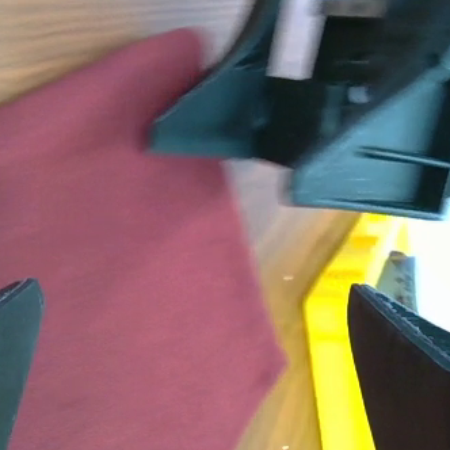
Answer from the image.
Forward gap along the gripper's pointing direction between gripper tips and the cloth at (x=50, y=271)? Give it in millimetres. 38
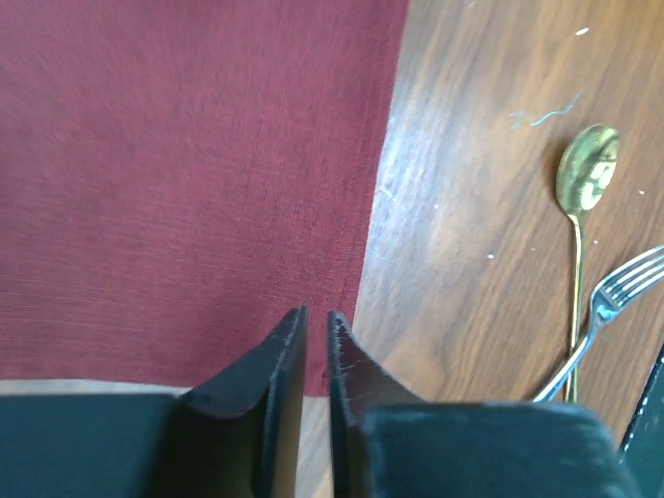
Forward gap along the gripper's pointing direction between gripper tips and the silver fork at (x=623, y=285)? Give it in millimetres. 79
